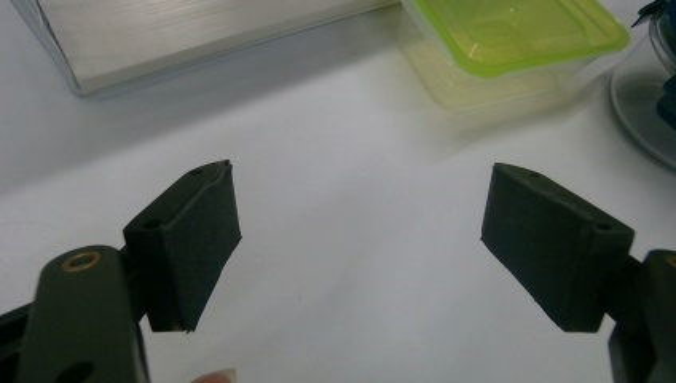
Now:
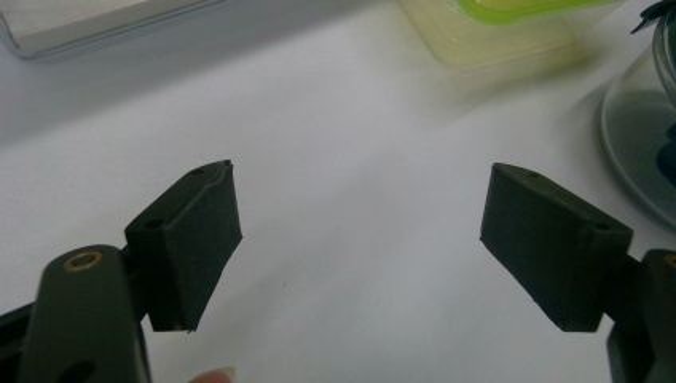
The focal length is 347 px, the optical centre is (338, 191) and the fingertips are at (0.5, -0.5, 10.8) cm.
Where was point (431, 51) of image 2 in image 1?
[430, 94]
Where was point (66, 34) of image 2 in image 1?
[118, 76]
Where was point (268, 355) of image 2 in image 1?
[266, 359]
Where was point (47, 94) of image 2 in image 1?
[98, 127]
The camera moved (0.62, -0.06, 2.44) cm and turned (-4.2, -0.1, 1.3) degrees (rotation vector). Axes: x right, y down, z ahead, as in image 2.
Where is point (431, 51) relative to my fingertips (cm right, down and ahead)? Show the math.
Same point in image 1: (430, 94)
Lens distortion: small
Corrected for the turn = (430, 94) rotated by (4.2, 0.1, -1.3) degrees = (430, 64)
Parallax in y = 64 - 51 = 13 px
Pixels from centre = 64 - 191 = -127 px
Depth = (focal length * move down - pixels from centre * move ahead) / parallax = (347 * (-0.06) - (-127) * 2.44) / 13 = (-20.82 - (-309.88)) / 13 = 289.06 / 13 = 22.2 cm
Right of the camera = (x - centre x) * depth / focal length = (431 - 338) * 22.2 / 347 = 5.9 cm
Down from the camera = (y - centre y) * depth / focal length = (51 - 191) * 22.2 / 347 = -9.0 cm
From the fingertips = (right, down, depth) - fingertips = (5.9, -9.0, 22.2) - (0.5, -0.5, 10.8) = (5.4, -8.5, 11.4) cm
Between the fingers? no
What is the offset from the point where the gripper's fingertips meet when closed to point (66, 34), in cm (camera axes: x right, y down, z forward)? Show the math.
Same point in image 1: (118, 76)
Lens distortion: small
Corrected for the turn = (118, 76) rotated by (4.2, 0.1, -1.3) degrees = (110, 52)
Parallax in x = 110 - 66 = 44 px
Pixels from centre = 110 - 338 = -228 px
Depth = (focal length * move right - pixels from centre * move ahead) / parallax = (347 * 0.62 - (-228) * 2.44) / 44 = (215.14 - (-556.32)) / 44 = 771.46 / 44 = 17.5 cm
Right of the camera ~ -13.9 cm
Down from the camera ~ -8.0 cm
From the fingertips = (right, down, depth) - fingertips = (-13.9, -8.0, 17.5) - (0.5, -0.5, 10.8) = (-14.4, -7.5, 6.7) cm
Between the fingers? no
